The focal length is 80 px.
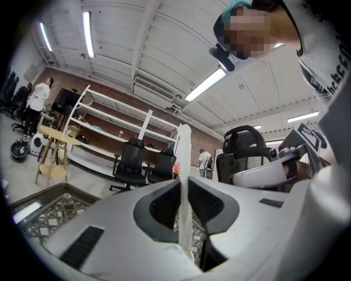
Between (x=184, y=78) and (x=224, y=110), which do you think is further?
(x=224, y=110)

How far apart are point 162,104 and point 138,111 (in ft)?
2.78

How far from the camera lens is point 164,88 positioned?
2.06m

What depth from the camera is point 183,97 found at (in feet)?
7.43

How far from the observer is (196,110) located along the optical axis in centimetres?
273.6

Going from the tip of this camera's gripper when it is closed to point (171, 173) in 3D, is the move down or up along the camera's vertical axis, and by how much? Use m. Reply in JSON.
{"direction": "down", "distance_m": 0.693}

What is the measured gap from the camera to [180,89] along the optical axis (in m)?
2.03

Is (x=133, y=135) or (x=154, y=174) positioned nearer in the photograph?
(x=154, y=174)

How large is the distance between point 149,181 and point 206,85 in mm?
2037

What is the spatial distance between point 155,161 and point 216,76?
6.675 ft

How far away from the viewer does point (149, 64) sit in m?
1.43

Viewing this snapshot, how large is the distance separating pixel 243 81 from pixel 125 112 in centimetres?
296.6

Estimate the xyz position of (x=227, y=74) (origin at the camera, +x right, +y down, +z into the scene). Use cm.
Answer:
(91.5, -121.3, 121.0)

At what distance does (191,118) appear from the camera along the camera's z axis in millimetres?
2726

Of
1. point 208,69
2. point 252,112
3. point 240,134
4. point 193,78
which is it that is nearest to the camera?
point 240,134

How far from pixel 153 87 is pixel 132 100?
830mm

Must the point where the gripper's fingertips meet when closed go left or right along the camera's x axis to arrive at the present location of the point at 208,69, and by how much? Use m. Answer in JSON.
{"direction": "right", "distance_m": 0.565}

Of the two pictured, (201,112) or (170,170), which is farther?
(201,112)

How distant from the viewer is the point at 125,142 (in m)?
1.33

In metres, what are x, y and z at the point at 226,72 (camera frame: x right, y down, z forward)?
(0.902, -1.281, 1.226)

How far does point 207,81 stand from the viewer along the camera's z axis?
1329 mm

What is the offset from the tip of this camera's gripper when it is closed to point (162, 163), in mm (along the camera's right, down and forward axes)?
(-365, 504, 1580)

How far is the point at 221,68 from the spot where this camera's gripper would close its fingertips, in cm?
164.2

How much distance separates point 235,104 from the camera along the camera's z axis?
1997 millimetres

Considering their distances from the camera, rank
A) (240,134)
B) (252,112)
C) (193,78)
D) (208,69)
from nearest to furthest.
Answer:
(240,134) → (208,69) → (193,78) → (252,112)

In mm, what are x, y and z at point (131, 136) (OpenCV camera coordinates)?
(-1314, -37, 2040)

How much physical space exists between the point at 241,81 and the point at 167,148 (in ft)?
7.35
